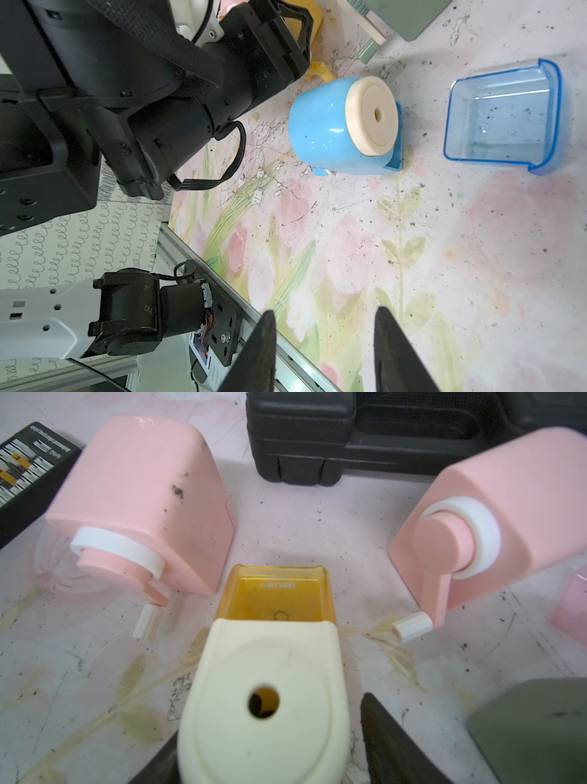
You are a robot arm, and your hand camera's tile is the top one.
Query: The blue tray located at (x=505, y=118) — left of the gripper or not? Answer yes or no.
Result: No
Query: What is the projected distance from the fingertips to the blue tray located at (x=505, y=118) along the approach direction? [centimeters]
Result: 11.5 centimeters
